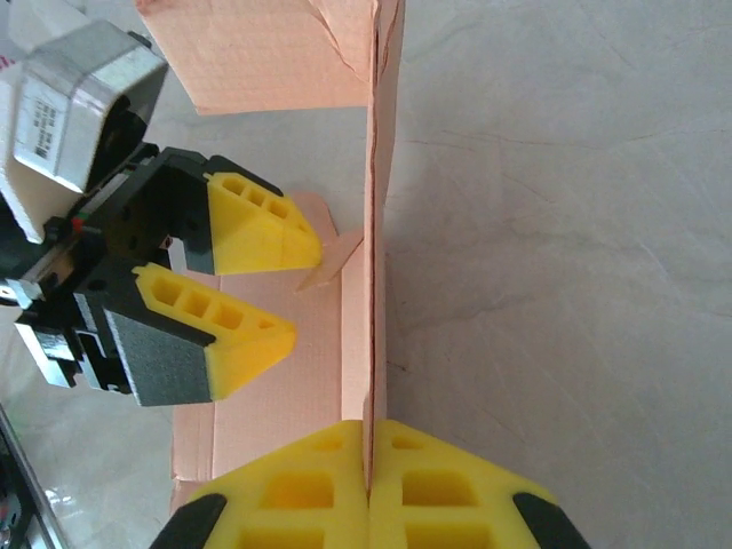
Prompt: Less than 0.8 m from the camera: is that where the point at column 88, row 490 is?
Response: Yes.

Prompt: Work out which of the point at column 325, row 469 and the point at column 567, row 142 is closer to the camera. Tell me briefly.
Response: Going with the point at column 325, row 469.

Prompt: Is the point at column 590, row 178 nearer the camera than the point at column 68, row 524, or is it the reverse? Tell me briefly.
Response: Should be the point at column 590, row 178.

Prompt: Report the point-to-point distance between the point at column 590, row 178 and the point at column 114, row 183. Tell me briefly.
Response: ~0.199 m

